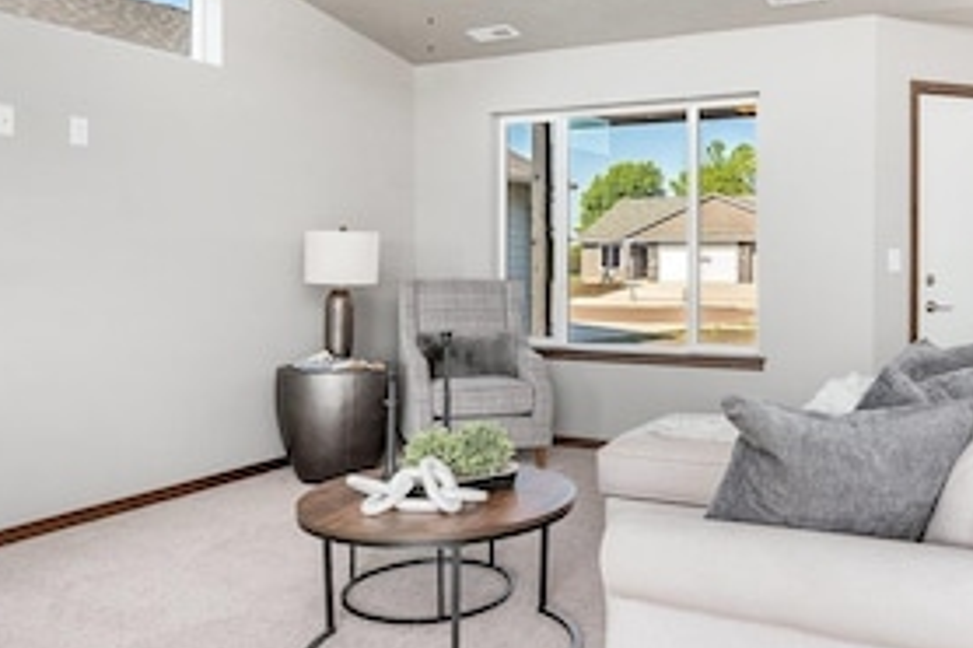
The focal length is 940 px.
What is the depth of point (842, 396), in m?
3.363
